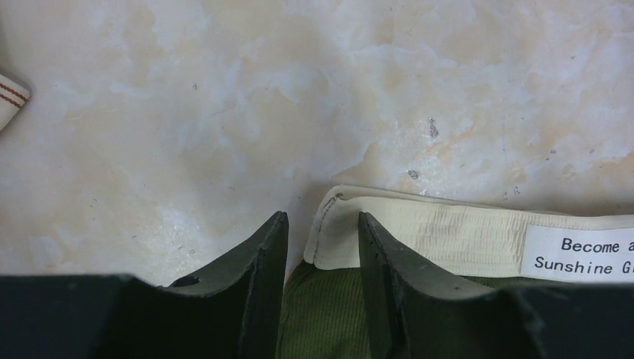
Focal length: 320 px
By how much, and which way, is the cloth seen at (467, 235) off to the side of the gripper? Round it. 3 inches right
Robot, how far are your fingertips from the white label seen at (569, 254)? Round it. 5 inches
